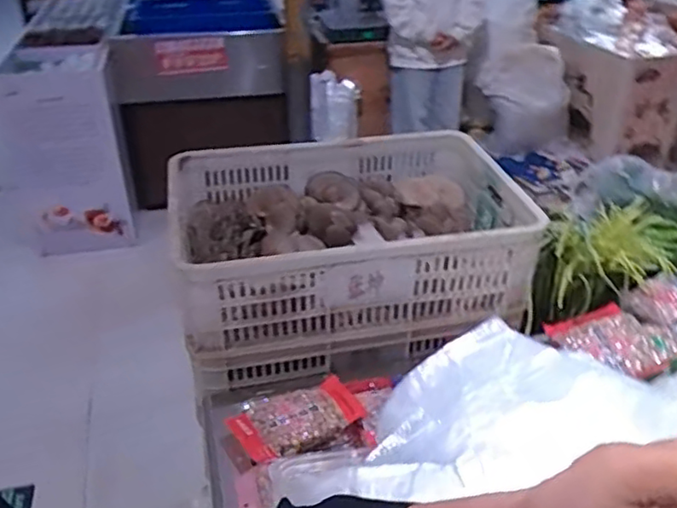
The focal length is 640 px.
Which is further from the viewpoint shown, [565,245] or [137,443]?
[137,443]

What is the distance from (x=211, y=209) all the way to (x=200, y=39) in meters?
1.345

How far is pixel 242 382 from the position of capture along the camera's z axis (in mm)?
1027

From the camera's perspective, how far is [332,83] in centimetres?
261.6

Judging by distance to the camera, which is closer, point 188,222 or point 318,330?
point 318,330

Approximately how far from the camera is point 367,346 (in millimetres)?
1047

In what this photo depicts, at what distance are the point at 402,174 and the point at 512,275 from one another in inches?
13.88

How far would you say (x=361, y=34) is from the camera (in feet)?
8.965

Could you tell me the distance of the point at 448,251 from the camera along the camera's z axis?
0.986 m

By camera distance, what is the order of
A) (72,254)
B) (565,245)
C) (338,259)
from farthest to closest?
1. (72,254)
2. (565,245)
3. (338,259)

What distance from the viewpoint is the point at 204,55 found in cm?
237.1

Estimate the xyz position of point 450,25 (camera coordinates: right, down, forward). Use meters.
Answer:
(0.450, -0.916, 2.550)

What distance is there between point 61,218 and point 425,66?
1577mm

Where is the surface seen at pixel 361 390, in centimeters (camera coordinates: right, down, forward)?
(3.6, 21.3, 98.8)

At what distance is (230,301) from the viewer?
944mm

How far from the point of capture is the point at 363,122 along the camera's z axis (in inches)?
109.96

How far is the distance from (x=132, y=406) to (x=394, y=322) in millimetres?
1375

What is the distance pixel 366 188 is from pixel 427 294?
0.996ft

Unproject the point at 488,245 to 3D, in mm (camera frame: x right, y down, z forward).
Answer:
(236, -14, 997)

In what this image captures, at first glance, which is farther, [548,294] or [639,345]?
[548,294]

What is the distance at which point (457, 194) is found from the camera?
123.9 cm

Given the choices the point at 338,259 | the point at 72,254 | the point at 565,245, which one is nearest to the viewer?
the point at 338,259

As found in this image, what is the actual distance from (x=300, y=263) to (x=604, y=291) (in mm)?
586
